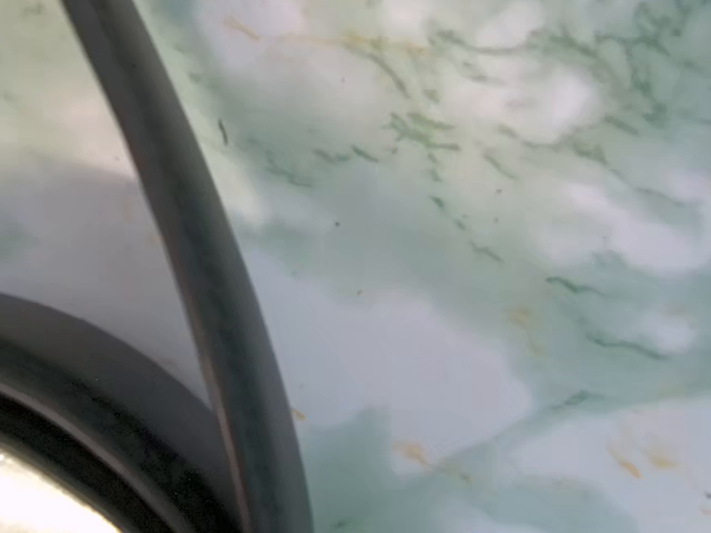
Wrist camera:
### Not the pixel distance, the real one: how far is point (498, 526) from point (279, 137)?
8.3 centimeters

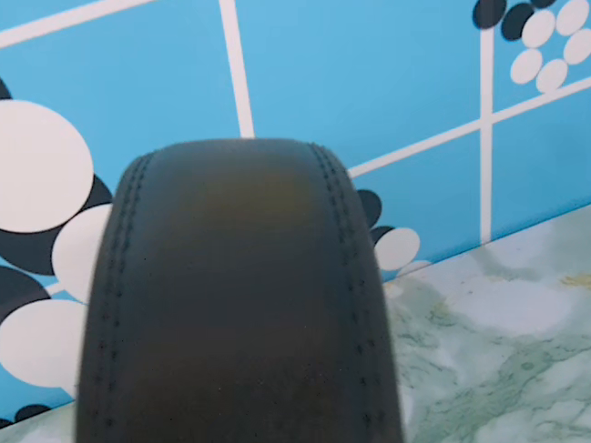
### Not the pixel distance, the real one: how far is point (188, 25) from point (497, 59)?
13.5 centimeters

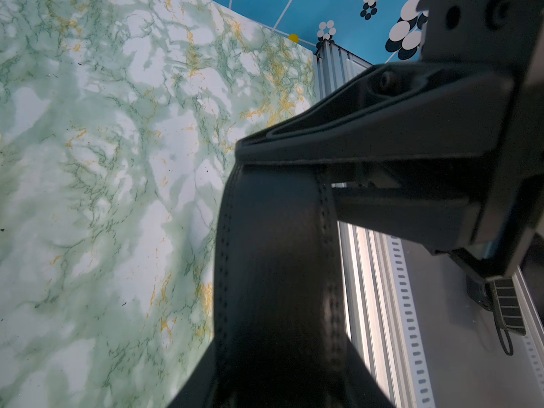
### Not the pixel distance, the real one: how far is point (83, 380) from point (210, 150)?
25.9 centimeters

